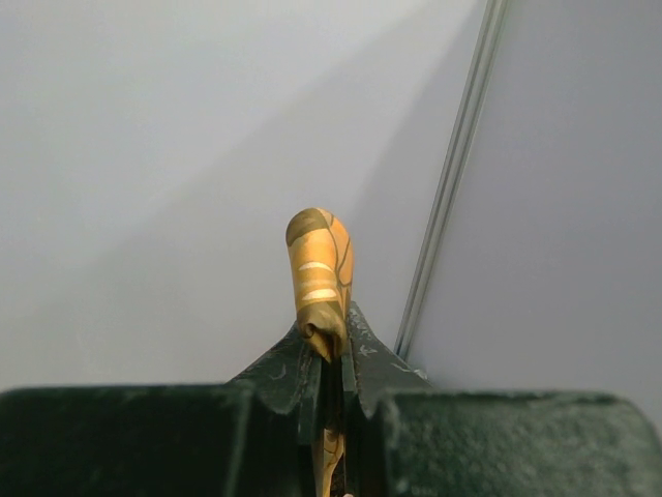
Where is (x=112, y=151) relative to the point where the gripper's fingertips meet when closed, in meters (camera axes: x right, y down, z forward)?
(-0.265, -0.137, 0.393)

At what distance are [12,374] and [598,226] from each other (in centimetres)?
89.1

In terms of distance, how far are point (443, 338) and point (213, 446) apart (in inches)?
40.86

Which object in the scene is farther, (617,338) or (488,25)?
(488,25)

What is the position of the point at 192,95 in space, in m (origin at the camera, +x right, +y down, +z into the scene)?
(-0.175, -0.194, 0.568)

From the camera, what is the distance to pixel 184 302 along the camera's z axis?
0.70 meters

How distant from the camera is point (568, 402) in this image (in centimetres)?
3.3

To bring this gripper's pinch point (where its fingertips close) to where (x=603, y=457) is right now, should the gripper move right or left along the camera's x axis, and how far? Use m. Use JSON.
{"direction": "right", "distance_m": 0.018}

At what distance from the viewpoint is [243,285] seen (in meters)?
0.75

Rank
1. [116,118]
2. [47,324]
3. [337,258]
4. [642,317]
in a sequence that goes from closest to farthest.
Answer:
[337,258] → [116,118] → [47,324] → [642,317]

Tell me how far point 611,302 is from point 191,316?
26.90 inches

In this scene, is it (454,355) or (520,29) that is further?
(454,355)

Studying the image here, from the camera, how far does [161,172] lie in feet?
1.93

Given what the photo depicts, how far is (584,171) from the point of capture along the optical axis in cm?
72.2

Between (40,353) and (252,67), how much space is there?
47.8cm

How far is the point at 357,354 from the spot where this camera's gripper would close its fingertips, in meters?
0.05

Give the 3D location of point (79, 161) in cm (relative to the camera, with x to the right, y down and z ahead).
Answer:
(-29.5, -10.3, 52.6)

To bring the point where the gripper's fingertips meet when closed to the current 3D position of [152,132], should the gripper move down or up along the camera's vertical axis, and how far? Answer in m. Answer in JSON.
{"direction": "up", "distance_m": 0.166}

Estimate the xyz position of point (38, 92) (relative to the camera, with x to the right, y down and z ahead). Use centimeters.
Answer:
(-31.0, -16.5, 47.6)

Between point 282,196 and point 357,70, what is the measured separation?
0.23m

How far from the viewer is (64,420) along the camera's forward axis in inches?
1.29

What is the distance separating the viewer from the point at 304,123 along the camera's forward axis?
2.235 ft

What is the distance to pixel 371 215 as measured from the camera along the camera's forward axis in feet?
2.81

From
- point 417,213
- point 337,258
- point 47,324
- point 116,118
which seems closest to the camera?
point 337,258

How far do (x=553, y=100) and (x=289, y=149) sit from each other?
45.9 cm

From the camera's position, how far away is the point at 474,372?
0.96 meters
